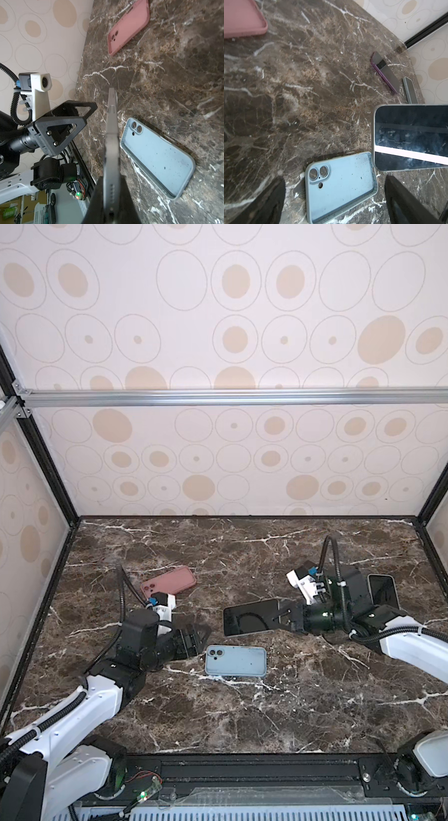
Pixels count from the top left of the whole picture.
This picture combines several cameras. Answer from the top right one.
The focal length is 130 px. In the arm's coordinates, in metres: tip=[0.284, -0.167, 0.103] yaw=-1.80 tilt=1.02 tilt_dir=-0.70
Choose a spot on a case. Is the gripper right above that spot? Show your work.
Case: at (342, 186)
Going straight down, the gripper lands at: (289, 178)
Gap right in the picture ≈ 0.089 m
Gap up in the picture ≈ -0.015 m
Picture right, in the arm's axes = (cos(yaw), sin(yaw)) = (cos(-1.80), sin(-1.80)) = (-0.227, -0.974)
Picture up, in the arm's axes = (-sin(yaw), cos(yaw)) = (0.974, -0.227)
Move = gap right · picture right + gap up · picture up = 0.089 · (-0.227, -0.974) + (-0.015) · (0.974, -0.227) = (-0.035, -0.083) m
Target = tip + move = (0.284, -0.167) + (-0.035, -0.083) = (0.249, -0.250) m
Length of the move = √((-0.035)² + (-0.083)²) = 0.090 m
Lined up (within 0.02 m)? 0.090 ≥ 0.02, so no
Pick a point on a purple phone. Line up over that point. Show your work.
Purple phone: at (385, 73)
Going straight down, the gripper lands at: (289, 178)
Gap right in the picture ≈ 0.272 m
Gap up in the picture ≈ 0.276 m
Picture right, in the arm's axes = (cos(yaw), sin(yaw)) = (cos(-1.80), sin(-1.80)) = (-0.227, -0.974)
Picture up, in the arm's axes = (-sin(yaw), cos(yaw)) = (0.974, -0.227)
Move = gap right · picture right + gap up · picture up = 0.272 · (-0.227, -0.974) + 0.276 · (0.974, -0.227) = (0.207, -0.328) m
Target = tip + move = (0.284, -0.167) + (0.207, -0.328) = (0.491, -0.495) m
Length of the move = √(0.207² + (-0.328)²) = 0.388 m
Lined up before the move (within 0.02 m)? 0.388 ≥ 0.02, so no
